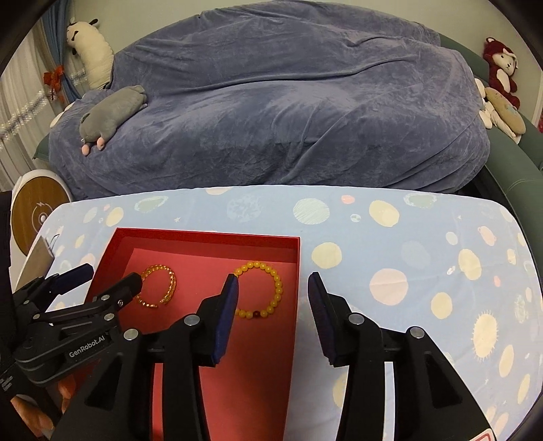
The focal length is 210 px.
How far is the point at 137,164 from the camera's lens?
0.704m

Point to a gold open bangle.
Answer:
(159, 286)

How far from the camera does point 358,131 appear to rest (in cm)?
60.5

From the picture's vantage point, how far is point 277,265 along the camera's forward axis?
0.230 meters

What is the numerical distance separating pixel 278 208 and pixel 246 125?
1.540ft

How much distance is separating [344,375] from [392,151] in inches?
28.06

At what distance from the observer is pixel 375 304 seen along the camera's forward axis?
193mm

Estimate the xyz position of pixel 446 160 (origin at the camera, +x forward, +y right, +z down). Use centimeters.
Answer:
(59.4, 69.4, -27.1)

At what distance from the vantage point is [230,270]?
0.763 feet

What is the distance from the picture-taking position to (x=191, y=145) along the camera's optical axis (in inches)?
25.98

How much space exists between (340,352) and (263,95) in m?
0.814

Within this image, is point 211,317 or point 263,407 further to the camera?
point 263,407

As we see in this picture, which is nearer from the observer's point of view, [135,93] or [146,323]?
[146,323]

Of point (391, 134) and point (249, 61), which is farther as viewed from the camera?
point (249, 61)

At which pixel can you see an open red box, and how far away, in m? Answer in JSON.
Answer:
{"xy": [206, 237], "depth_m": 0.215}

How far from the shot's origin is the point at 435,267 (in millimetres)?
205

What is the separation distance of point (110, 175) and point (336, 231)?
3.220 feet

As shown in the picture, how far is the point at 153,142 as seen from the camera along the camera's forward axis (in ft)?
2.175

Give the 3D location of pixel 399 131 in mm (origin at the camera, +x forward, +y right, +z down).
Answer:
(577, 440, -334)

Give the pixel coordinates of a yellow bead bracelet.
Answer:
(263, 290)
